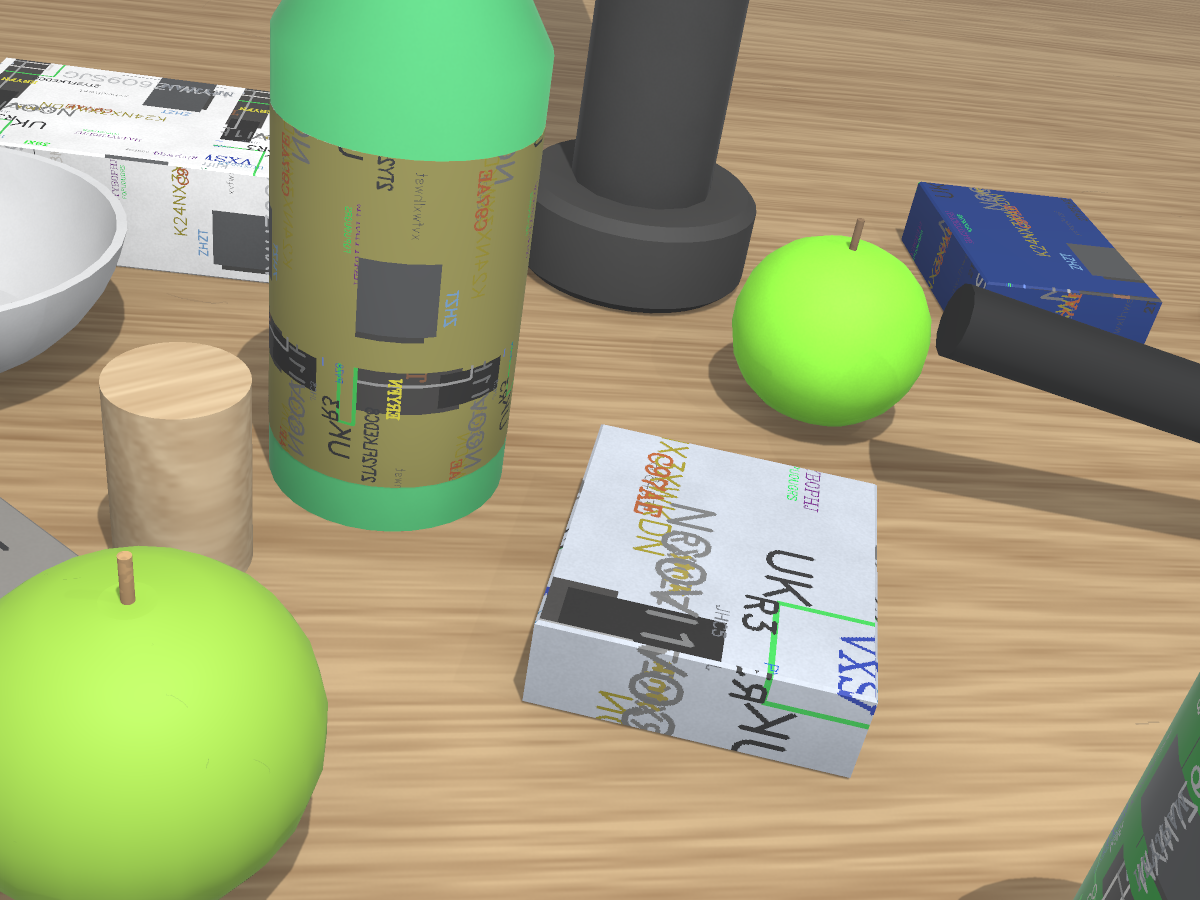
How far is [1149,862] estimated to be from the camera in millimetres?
183

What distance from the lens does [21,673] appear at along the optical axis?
216mm

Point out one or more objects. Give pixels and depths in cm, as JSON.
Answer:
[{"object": "cylinder", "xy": [180, 450], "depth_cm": 29.7}]

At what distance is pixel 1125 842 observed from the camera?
7.62 inches

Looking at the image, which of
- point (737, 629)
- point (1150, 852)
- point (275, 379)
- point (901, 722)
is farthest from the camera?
point (275, 379)

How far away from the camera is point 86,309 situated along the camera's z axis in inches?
14.94

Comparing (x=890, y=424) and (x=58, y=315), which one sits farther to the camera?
(x=890, y=424)

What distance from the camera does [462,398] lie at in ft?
1.112

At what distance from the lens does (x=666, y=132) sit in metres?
0.458

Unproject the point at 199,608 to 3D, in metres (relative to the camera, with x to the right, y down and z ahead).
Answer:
(-0.071, 0.028, 0.230)

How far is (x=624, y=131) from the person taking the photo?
461 mm

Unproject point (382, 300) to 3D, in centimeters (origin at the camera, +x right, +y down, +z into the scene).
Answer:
(-5.3, -3.6, 31.5)

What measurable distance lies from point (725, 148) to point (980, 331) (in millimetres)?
306

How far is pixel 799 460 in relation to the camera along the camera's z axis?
1.360 feet

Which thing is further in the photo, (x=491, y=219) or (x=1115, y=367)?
(x=1115, y=367)

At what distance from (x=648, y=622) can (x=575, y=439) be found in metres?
0.116

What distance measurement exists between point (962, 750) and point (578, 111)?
0.423 metres

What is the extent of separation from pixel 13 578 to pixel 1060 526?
29.8 centimetres
